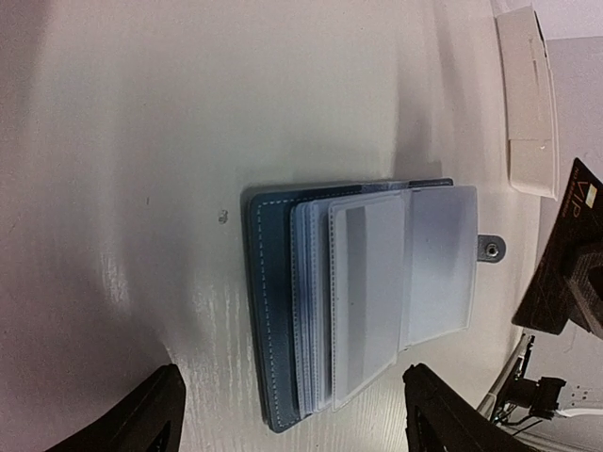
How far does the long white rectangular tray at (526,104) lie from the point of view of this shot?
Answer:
12.2 in.
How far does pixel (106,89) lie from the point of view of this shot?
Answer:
3.0 in.
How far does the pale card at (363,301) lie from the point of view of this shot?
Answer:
5.3 in.
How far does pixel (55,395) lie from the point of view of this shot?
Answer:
2.8 in.
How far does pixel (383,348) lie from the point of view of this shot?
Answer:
5.9 in.
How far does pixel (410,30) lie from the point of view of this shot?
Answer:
6.9 in.
